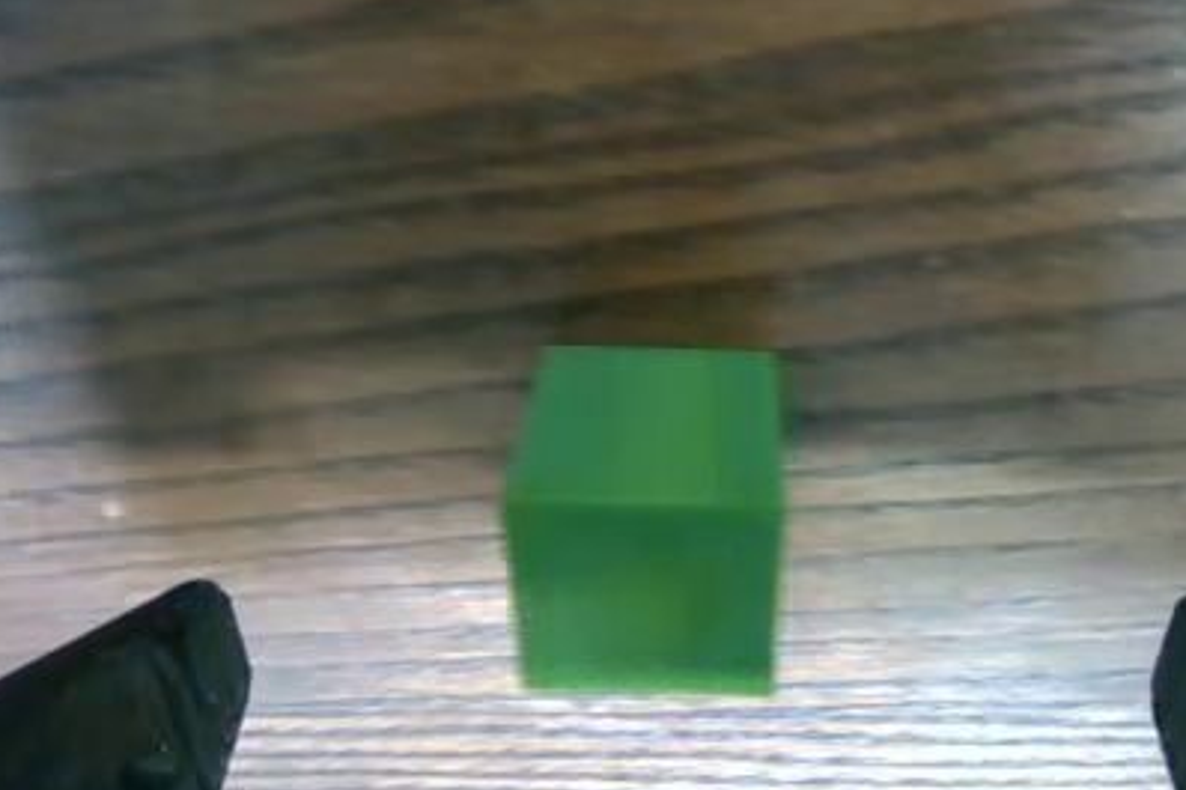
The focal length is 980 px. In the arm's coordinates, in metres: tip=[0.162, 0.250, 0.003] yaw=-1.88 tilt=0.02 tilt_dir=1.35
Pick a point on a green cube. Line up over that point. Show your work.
Green cube: at (648, 517)
Where the gripper would land: (695, 643)
Error right in the image ≈ -0.004 m
Error up in the image ≈ 0.020 m
Image right, in the arm's axes = (cos(yaw), sin(yaw)) = (cos(-1.88), sin(-1.88)) = (-0.304, -0.953)
Image up, in the arm's axes = (-sin(yaw), cos(yaw)) = (0.953, -0.304)
Move = error right × image right + error up × image up = -0.004 × (-0.304, -0.953) + 0.020 × (0.953, -0.304) = (0.020, -0.002) m
Goal = tip + move = (0.162, 0.250) + (0.020, -0.002) = (0.182, 0.248) m
Length of the move = √(0.020² + (-0.002)²) = 0.02010 m
Lined up to begin with (within 0.02 m)? 0.02010 ≥ 0.02, so no
